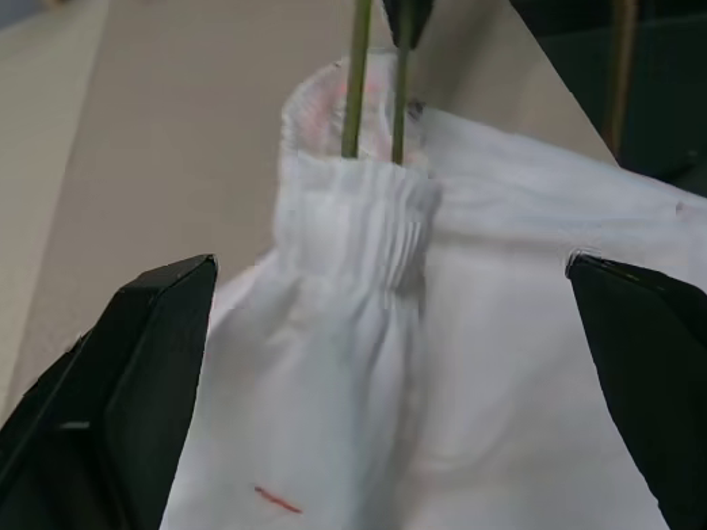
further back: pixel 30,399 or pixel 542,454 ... pixel 542,454
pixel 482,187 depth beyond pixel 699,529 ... 20.2 centimetres
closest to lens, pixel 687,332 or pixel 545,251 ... pixel 687,332
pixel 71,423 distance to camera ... 5.8 centimetres
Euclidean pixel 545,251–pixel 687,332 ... 18.2 centimetres
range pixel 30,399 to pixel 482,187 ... 24.2 centimetres
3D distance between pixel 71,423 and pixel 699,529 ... 7.9 centimetres
